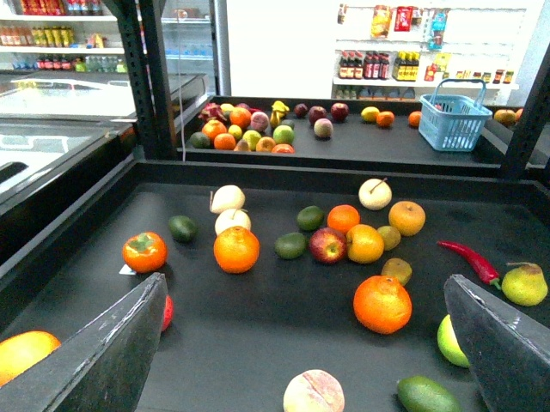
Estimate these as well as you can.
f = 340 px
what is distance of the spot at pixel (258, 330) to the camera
0.62 metres
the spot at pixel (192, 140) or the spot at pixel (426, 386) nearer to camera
The spot at pixel (426, 386)
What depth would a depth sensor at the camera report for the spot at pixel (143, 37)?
0.91 metres
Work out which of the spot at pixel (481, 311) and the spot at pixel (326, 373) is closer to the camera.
The spot at pixel (481, 311)
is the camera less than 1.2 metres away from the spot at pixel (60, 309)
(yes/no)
Yes
